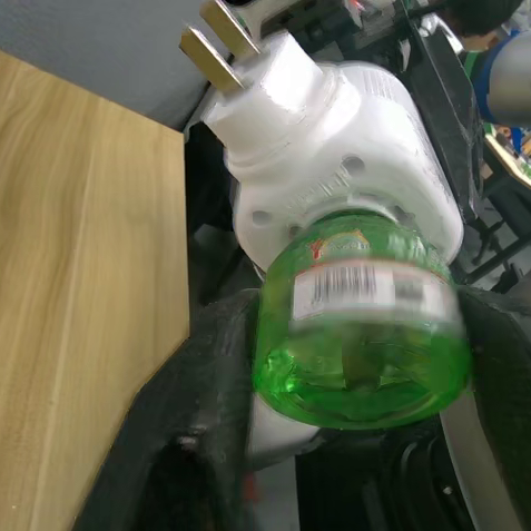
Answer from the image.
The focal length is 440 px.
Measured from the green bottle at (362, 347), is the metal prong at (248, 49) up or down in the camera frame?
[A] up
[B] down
A
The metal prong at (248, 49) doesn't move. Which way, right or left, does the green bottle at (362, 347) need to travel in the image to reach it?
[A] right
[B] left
B
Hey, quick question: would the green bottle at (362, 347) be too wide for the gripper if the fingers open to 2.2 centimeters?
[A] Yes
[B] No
A
